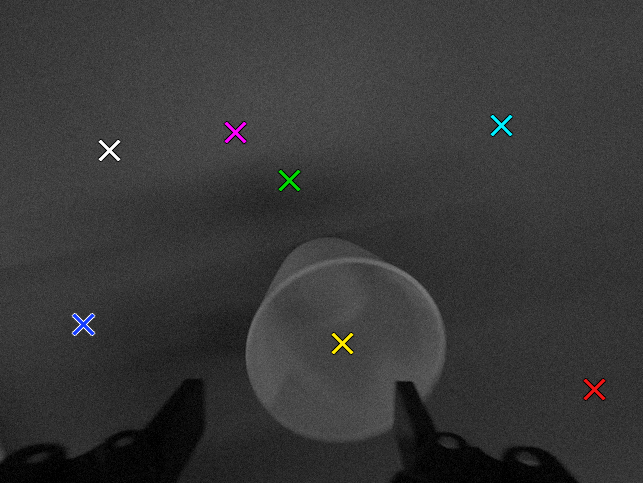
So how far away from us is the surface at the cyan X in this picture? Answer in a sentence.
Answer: The camera is separated from the surface at the cyan X by 8 in.
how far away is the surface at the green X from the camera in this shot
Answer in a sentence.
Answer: The range from the camera to the surface at the green X is 8 in.
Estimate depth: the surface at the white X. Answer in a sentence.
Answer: In this image, the depth of the surface at the white X is roughly 8 in.
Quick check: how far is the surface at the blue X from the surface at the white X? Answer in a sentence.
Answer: Measured point to point, the surface at the blue X and the surface at the white X are 4 in apart.
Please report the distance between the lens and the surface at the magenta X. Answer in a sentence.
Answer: Measured from the camera, the surface at the magenta X is 8 in away.
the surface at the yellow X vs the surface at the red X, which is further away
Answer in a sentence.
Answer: Out of the surface at the yellow X and the surface at the red X, the one further from the camera is the surface at the red X.
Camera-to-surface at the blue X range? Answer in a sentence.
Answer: The distance from the camera to the surface at the blue X is 9 in.
